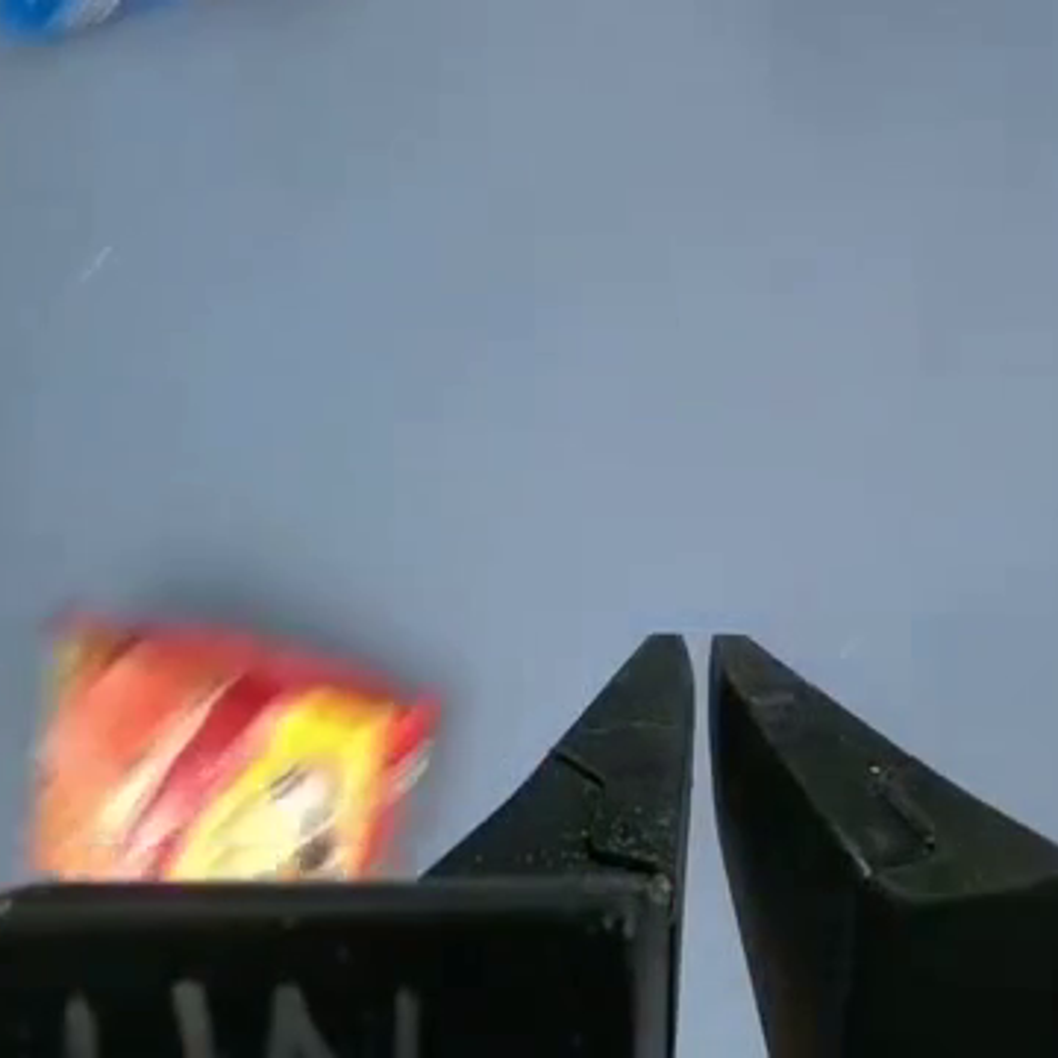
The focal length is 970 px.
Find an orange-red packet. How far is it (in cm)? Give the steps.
Location: (218, 756)
Edges: (41, 748), (422, 769)
Size in the image = √((422 − 41)² + (769 − 748)²) = 382 px
True size ≈ 10.8 cm
Distance from the camera = focal length × true size ÷ size in the image = 970 × 10.8 ÷ 382 = 27.4 cm
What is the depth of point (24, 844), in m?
0.309
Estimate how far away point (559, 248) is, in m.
0.267
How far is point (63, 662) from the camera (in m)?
0.268
